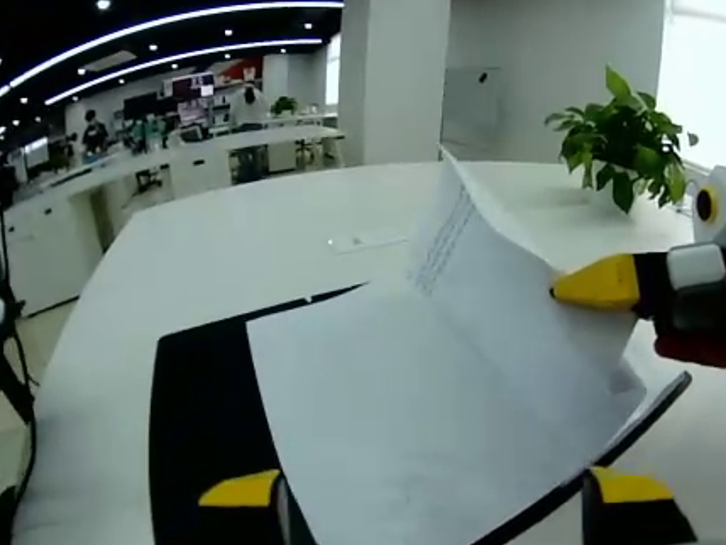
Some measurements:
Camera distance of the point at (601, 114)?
Depth: 0.69 metres.
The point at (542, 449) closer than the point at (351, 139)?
Yes
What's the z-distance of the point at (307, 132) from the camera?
Looks like 2.53 metres.
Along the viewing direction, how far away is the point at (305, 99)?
6.83 metres or so.
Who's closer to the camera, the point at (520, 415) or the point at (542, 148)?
Closer: the point at (520, 415)
